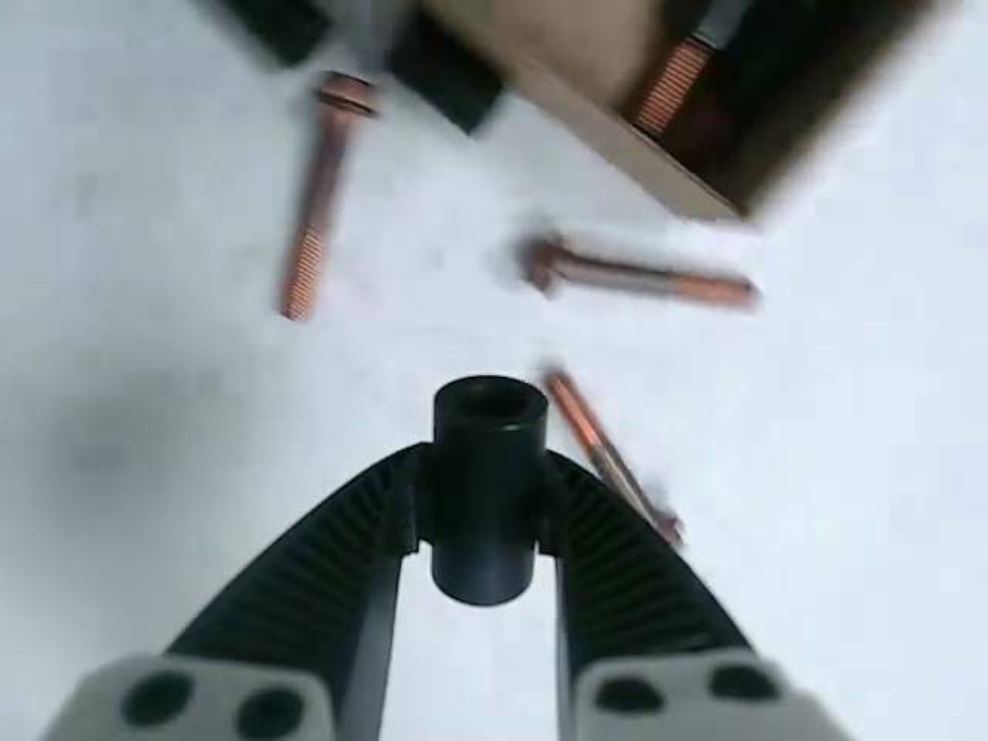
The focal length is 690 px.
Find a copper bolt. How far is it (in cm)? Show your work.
Pixel: (345, 96)
Edge pixels: (310, 310), (350, 76)
Apparent size = sqrt((350 - 310)^2 + (310 - 76)^2) = 237 px
Actual size ≈ 6.8 cm
Distance from the camera = focal length * actual size / apparent size = 690 * 6.8 / 237 = 19.8 cm
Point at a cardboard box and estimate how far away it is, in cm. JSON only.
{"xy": [571, 54], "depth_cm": 19.2}
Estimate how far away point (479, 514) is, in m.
0.12
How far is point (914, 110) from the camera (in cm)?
20.2
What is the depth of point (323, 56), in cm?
19.3
